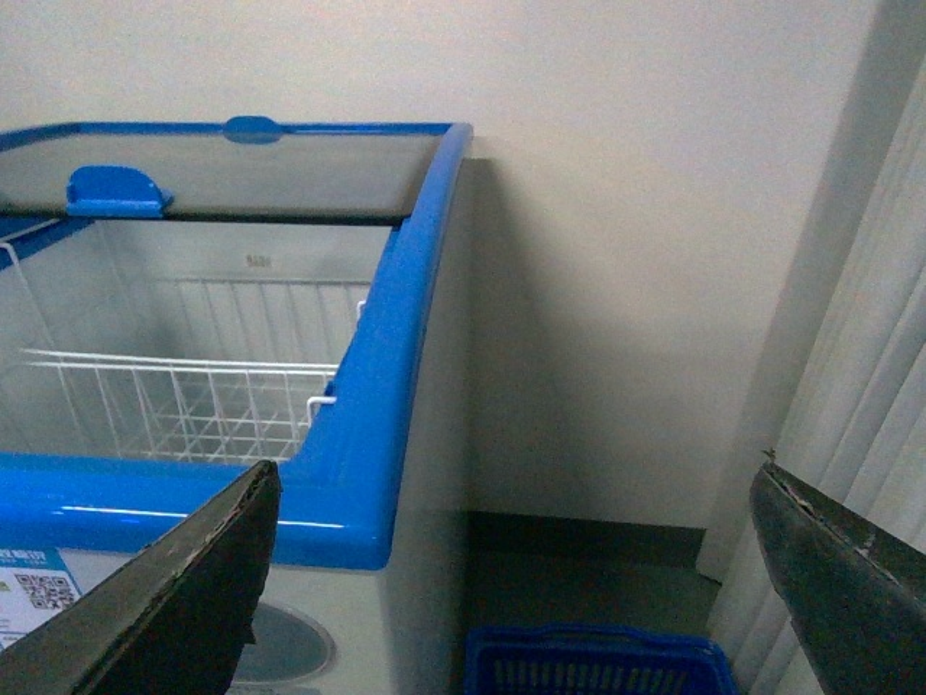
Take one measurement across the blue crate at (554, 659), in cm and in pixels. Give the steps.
Physical size ≈ 35.0 cm
Edges: (466, 659), (725, 659)
Apparent size = 725 − 466 = 259 px
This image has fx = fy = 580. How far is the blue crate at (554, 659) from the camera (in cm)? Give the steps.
Distance = focal length × physical size / apparent size = 580 × 35.0 / 259 = 78.4 cm
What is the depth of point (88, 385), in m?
0.657
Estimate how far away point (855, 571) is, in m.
0.075
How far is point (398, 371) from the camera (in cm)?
29.4
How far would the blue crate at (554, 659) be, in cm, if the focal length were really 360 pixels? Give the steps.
Distance = focal length × physical size / apparent size = 360 × 35.0 / 259 = 48.6 cm
